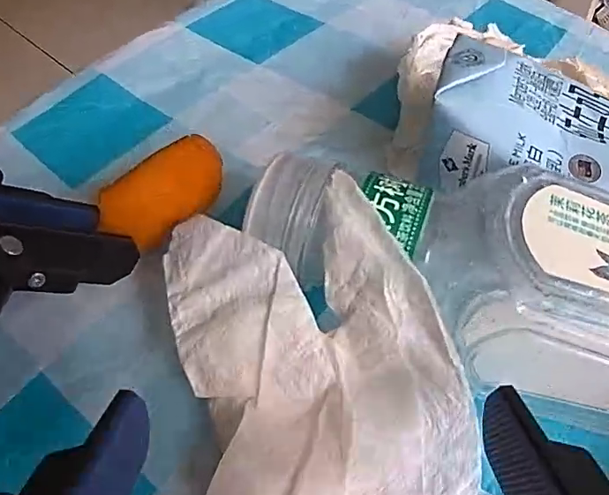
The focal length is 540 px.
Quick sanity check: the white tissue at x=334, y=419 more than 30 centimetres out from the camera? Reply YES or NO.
NO.

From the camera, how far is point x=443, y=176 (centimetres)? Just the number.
16.0

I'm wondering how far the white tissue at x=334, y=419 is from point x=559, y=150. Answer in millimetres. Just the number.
105

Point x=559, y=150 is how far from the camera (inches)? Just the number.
6.0

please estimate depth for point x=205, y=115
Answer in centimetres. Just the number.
23.3

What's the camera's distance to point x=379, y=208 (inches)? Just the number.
5.5

